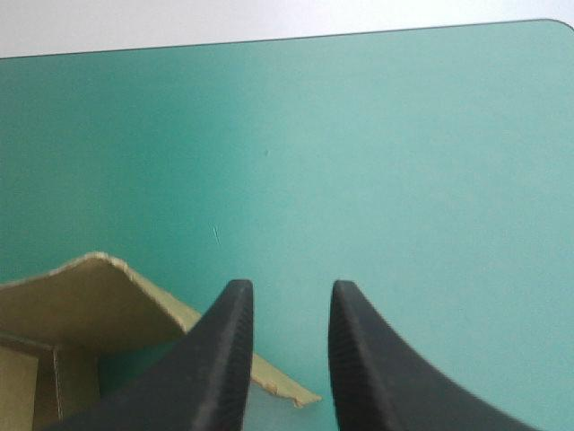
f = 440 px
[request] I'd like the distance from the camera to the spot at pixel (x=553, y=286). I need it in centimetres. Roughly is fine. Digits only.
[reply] 35
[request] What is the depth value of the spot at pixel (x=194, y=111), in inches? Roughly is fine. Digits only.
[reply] 18
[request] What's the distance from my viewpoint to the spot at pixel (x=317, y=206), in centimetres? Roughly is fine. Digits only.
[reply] 40
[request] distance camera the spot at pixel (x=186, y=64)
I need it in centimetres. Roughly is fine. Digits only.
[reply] 48
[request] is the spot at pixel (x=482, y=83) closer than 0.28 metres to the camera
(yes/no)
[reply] No.
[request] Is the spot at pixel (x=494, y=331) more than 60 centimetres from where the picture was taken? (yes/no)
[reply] No.
